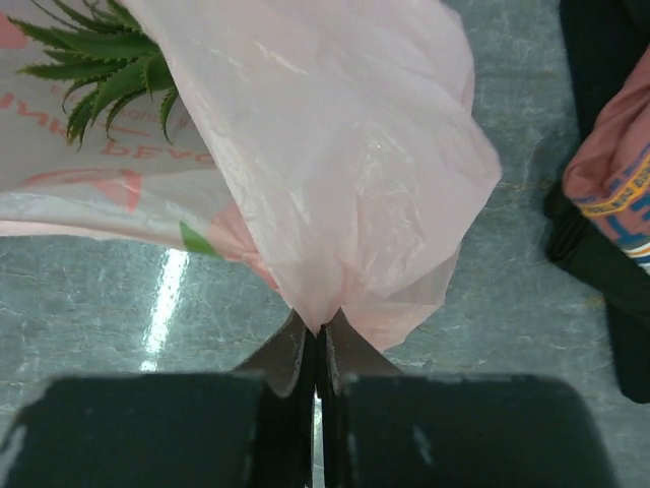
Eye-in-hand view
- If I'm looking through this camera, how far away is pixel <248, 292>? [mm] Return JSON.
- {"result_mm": 325}
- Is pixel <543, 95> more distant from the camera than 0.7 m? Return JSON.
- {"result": false}
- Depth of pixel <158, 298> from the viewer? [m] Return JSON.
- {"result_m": 0.324}
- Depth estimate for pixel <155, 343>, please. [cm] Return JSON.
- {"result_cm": 32.7}
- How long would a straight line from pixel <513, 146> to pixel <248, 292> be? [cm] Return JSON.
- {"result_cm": 24.6}
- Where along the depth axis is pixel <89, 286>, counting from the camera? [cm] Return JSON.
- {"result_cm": 32.1}
